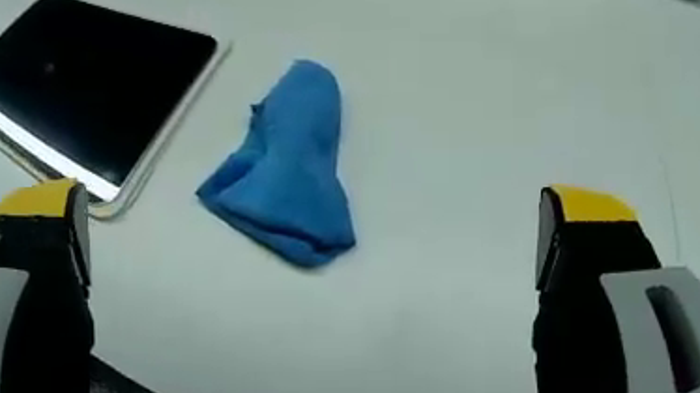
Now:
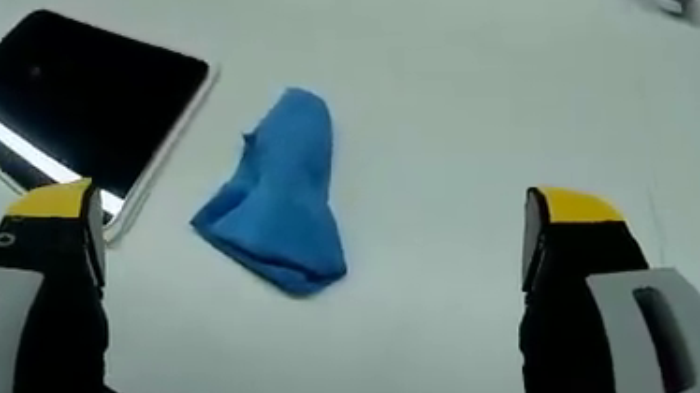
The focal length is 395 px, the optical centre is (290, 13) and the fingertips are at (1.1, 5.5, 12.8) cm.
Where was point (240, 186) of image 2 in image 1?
[247, 156]
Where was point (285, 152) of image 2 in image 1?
[294, 122]
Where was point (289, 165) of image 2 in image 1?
[297, 135]
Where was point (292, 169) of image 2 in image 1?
[301, 138]
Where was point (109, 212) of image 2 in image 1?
[104, 198]
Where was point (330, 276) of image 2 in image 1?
[338, 246]
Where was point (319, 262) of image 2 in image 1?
[327, 233]
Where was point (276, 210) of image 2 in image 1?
[284, 179]
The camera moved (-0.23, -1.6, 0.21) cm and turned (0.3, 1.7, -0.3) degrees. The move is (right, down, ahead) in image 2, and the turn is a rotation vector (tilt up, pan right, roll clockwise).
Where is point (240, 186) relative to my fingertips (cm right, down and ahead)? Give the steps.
Same point in image 1: (247, 156)
Lens distortion: too large to triangulate
Depth ≈ 20.7 cm
Right of the camera ≈ -2.8 cm
Down from the camera ≈ 9.8 cm
From the fingertips = (right, down, depth) - fingertips = (-2.8, 9.8, 20.7) - (1.1, 5.5, 12.8) = (-3.9, 4.3, 7.9) cm
Is that point where the fingertips would close? no
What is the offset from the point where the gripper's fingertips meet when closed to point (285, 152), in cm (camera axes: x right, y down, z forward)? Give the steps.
Same point in image 1: (294, 122)
Lens distortion: too large to triangulate
Depth ≈ 21.4 cm
Right of the camera ≈ -0.3 cm
Down from the camera ≈ 7.9 cm
From the fingertips = (right, down, depth) - fingertips = (-0.3, 7.9, 21.4) - (1.1, 5.5, 12.8) = (-1.4, 2.4, 8.6) cm
Is that point where the fingertips would close? no
